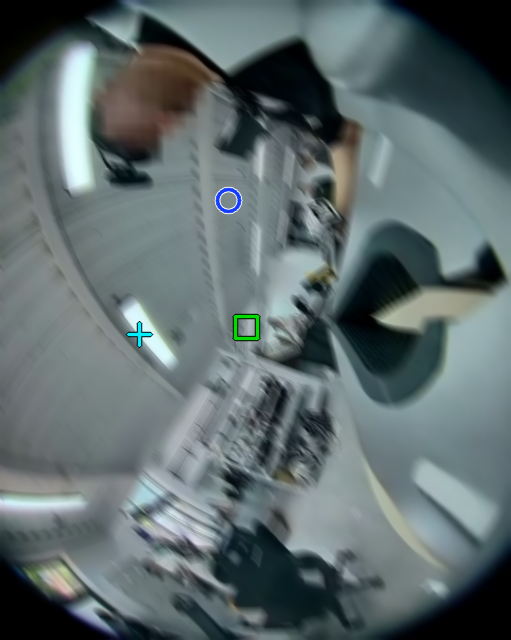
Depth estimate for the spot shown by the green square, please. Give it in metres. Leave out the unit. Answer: 5.91
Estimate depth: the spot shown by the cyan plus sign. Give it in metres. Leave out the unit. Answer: 1.33
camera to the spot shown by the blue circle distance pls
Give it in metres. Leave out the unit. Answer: 2.39
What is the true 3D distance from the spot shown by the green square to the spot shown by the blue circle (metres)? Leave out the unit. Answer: 4.34
